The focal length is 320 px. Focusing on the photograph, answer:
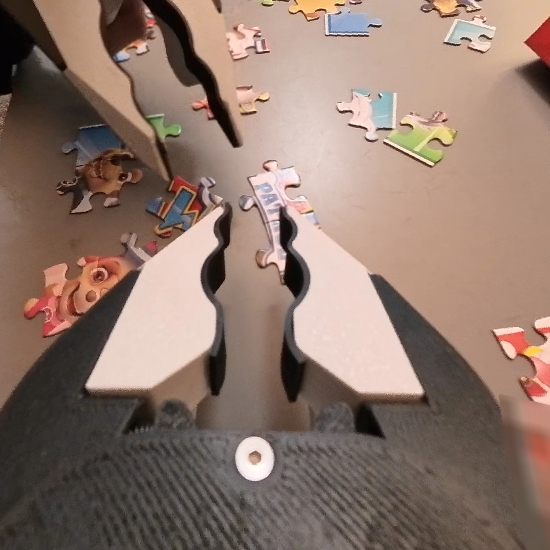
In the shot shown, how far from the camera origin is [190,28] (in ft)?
0.459

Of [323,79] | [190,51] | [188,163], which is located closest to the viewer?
[190,51]

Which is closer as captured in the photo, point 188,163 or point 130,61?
point 188,163

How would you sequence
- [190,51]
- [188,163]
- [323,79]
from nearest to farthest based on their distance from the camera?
[190,51], [188,163], [323,79]

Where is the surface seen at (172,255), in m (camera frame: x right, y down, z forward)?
(-0.032, -0.007, 0.098)

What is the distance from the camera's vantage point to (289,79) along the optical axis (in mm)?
242

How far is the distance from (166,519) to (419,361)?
0.055 meters

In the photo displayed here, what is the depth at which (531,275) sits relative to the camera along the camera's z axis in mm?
184

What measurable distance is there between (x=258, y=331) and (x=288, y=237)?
66 mm

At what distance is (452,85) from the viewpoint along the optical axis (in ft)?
0.783

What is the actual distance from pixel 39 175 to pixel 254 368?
196mm

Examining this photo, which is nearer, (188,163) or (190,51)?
(190,51)

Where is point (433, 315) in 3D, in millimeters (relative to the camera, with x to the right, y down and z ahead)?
(82, 19, 176)

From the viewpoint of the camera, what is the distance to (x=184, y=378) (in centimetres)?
6.9

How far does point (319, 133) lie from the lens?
0.222 m

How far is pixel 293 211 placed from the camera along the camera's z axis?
12.4 centimetres

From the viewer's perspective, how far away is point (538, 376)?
0.544 feet

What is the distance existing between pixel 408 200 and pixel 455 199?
28 mm

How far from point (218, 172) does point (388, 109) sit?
0.442 feet

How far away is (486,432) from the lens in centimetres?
6.3

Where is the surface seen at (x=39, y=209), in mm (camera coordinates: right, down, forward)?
(-154, -44, 197)

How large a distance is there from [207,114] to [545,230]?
0.230 m

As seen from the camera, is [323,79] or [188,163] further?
[323,79]
